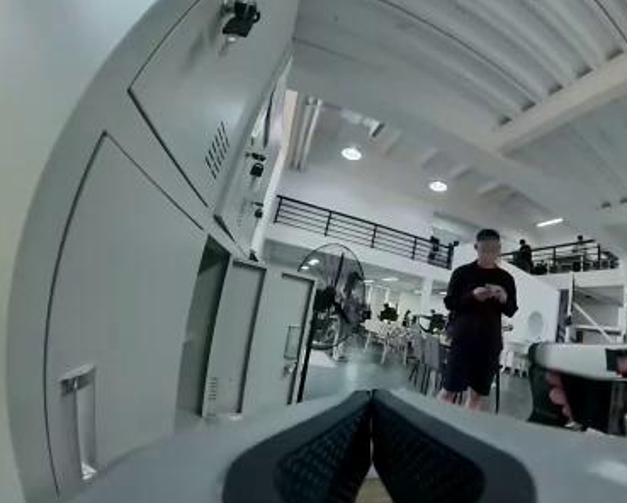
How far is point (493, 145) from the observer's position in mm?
1674

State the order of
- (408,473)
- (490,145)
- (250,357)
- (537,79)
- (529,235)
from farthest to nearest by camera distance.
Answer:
1. (529,235)
2. (490,145)
3. (537,79)
4. (250,357)
5. (408,473)

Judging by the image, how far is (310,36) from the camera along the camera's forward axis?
1.47m

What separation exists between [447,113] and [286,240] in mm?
5500

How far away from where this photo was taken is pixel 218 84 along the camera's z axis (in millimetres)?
272

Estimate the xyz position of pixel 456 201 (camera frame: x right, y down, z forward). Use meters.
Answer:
(3.490, -1.309, 5.650)

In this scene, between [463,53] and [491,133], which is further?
[491,133]

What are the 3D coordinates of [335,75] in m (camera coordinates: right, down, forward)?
(0.098, -1.174, 1.539)

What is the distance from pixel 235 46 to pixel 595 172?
10.095 feet

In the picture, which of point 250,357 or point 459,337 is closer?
point 250,357

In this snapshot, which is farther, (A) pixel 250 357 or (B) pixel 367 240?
(B) pixel 367 240

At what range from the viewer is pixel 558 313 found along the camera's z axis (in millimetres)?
3742

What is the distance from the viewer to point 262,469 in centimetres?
5.0

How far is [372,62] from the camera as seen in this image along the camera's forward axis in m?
1.53

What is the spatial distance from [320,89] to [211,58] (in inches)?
65.21

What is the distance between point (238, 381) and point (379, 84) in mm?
1868

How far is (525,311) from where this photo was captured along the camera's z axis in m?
3.99

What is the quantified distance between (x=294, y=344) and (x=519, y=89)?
207.0 centimetres

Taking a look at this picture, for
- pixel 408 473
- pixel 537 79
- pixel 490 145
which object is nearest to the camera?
pixel 408 473

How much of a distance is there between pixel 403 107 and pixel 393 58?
349 millimetres

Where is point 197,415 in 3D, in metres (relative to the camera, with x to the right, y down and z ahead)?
(-0.320, 0.417, 0.598)

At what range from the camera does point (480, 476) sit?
0.04 metres

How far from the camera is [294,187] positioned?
681.7cm
